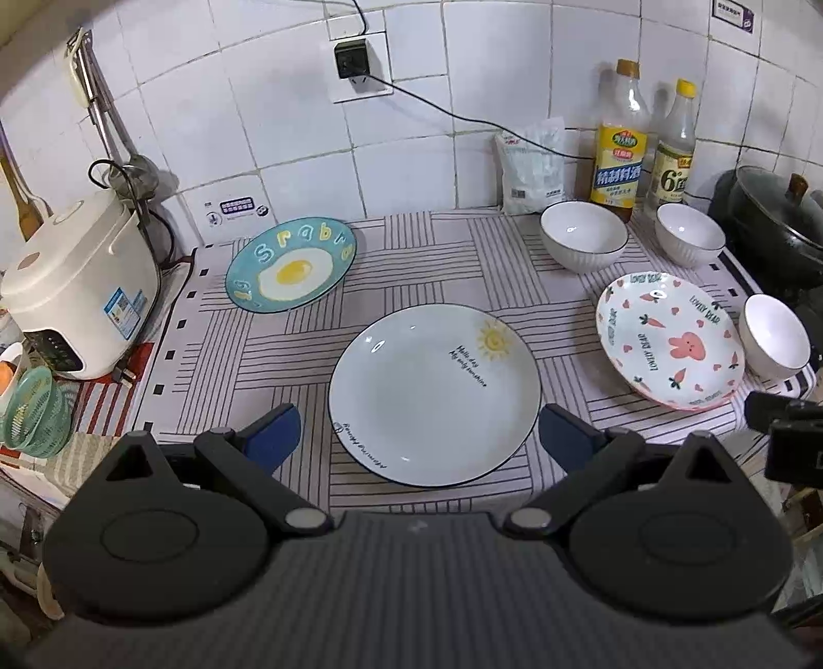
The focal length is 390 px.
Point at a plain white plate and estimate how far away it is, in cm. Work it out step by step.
Location: (435, 391)
Opposite edges: (328, 399), (540, 391)
Apparent size = √((540 - 328)² + (399 - 391)²) = 212 px
Physical size ≈ 20.9 cm
Distance = focal length × physical size / apparent size = 390 × 20.9 / 212 = 38.4 cm
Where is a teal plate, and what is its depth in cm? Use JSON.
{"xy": [298, 259], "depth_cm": 56.5}
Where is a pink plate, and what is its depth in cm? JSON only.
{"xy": [669, 340], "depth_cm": 38.8}
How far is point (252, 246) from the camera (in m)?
0.57
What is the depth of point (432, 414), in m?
0.38
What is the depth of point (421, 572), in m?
0.05
